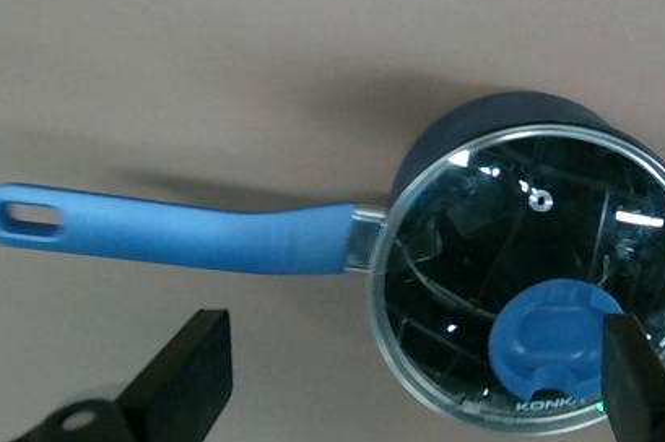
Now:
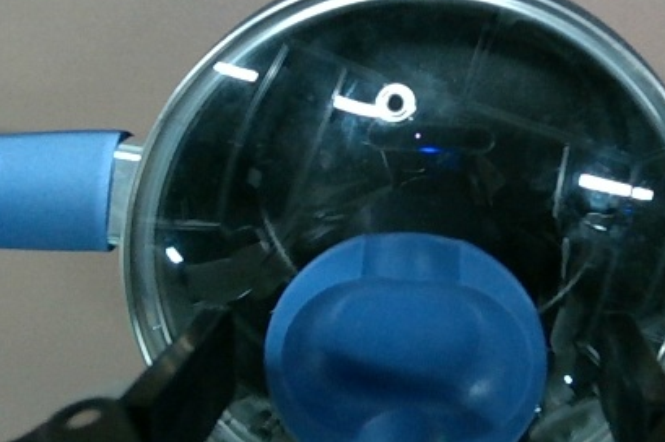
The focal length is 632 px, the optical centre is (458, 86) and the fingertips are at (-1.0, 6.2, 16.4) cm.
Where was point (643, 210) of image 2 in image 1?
[656, 233]
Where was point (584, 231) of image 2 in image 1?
[620, 252]
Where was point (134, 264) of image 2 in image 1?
[375, 285]
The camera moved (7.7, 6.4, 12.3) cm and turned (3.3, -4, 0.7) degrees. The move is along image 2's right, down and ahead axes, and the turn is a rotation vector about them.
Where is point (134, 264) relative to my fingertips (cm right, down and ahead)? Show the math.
Match in image 1: (375, 285)
Lens distortion: small
Without the rotation = (375, 285) rotated by (-3.3, 4, -0.7) degrees = (421, 325)
Disparity in x = 421 - 134 = 287 px
Pixels from centre = 421 - 458 = -37 px
Depth = (focal length * move right - pixels from centre * move ahead) / disparity = (632 * 7.7 - (-37) * 12.3) / 287 = (4866.4 - (-455.1)) / 287 = 5321.5 / 287 = 18.5 cm
Right of the camera = (x - centre x) * depth / focal length = (134 - 458) * 18.5 / 632 = -9.5 cm
Down from the camera = (y - centre y) * depth / focal length = (264 - 86) * 18.5 / 632 = 5.2 cm
Offset = (right, down, depth) - fingertips = (-9.5, 5.2, 18.5) - (-1.0, 6.2, 16.4) = (-8.5, -1.0, 2.1) cm
Between the fingers? no
